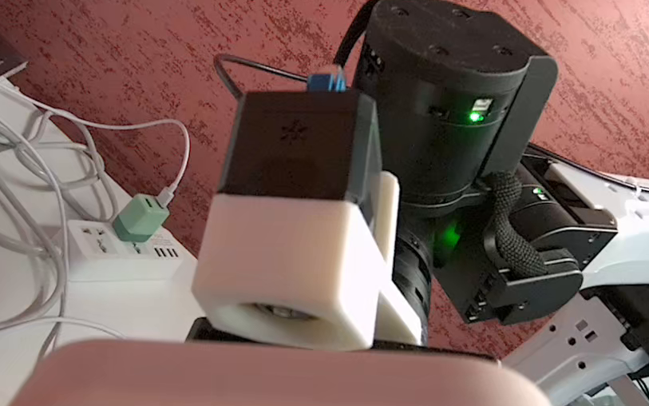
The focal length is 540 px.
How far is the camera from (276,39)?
70.3 cm

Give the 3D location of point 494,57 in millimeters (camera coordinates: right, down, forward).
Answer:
(56, -46, 188)

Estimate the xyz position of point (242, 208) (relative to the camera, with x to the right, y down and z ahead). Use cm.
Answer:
(-1.7, 0.1, 10.5)

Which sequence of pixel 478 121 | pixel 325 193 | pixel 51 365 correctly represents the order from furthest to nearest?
pixel 478 121
pixel 325 193
pixel 51 365

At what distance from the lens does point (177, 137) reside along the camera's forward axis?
29.16 inches

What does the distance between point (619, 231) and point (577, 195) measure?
0.086ft

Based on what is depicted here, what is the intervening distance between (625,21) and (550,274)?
58.5 cm

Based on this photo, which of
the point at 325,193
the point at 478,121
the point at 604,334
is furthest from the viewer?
the point at 604,334

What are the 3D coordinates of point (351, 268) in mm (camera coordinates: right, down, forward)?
(5, 12, 101)

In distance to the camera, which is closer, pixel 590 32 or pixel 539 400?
pixel 539 400

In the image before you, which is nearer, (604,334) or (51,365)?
(51,365)

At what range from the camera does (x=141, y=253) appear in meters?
0.566

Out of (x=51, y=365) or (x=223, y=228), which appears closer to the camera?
(x=51, y=365)

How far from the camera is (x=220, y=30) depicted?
699 mm

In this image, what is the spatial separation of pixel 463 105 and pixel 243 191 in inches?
4.11

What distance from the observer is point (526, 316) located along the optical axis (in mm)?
261

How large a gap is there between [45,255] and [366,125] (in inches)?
18.34

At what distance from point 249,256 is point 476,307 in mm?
183

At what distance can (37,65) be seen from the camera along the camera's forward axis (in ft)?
2.333

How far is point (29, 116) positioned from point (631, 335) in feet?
2.128

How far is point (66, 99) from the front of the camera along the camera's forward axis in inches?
28.58

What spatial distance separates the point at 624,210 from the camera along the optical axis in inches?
12.03

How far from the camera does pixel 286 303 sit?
9.9cm
